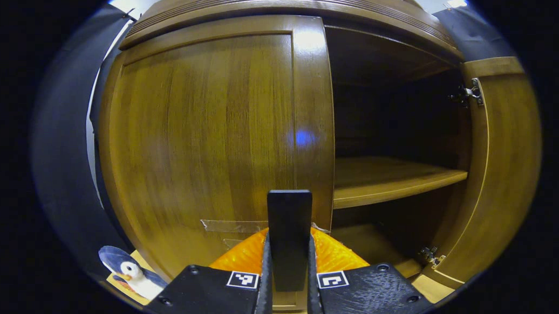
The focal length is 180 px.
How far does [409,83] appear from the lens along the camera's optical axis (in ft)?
0.898

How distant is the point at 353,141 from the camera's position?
443mm

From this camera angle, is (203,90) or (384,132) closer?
(203,90)

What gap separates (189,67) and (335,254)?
0.200 meters

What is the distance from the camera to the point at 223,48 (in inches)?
4.65

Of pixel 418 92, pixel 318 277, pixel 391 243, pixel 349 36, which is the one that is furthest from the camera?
pixel 391 243

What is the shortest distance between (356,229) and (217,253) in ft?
1.512

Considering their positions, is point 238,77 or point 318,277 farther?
point 238,77

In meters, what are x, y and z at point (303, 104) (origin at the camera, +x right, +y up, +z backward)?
(0.018, 0.046, -0.128)

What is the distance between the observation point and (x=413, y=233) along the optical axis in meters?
0.273

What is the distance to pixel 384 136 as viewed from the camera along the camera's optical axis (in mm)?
405

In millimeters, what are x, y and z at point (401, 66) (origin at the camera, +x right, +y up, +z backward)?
(205, 175, -199)

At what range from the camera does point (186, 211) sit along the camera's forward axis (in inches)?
5.54

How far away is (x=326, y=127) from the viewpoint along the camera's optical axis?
13.1 cm

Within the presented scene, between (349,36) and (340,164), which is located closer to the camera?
(349,36)

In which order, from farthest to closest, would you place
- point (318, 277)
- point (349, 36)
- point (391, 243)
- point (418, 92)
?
point (391, 243) > point (418, 92) > point (349, 36) > point (318, 277)

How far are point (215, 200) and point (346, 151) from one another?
0.393m

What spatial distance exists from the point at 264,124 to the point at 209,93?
55 millimetres

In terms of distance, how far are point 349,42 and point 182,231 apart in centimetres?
31.4

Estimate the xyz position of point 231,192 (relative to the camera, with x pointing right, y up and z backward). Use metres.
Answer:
(-0.040, -0.034, -0.139)

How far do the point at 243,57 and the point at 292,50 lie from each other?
0.042 m

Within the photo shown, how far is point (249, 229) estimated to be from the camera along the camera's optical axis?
146 millimetres

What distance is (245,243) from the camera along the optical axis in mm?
112
